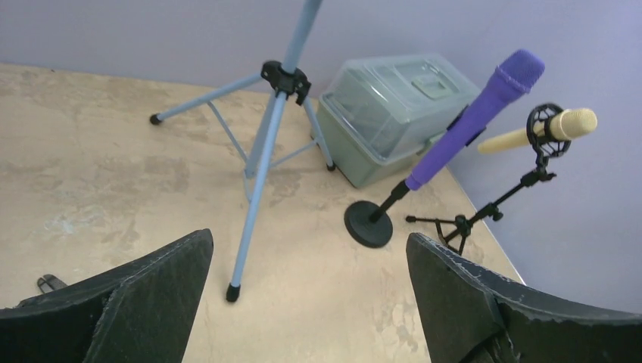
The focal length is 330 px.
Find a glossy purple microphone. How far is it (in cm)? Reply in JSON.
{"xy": [515, 76], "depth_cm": 37.7}
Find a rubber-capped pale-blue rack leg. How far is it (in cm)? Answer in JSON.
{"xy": [286, 79], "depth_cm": 42.5}
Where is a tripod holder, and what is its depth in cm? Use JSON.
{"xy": [544, 110], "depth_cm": 56.5}
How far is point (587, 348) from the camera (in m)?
0.049
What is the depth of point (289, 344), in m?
0.481
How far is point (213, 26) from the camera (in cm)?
65.6
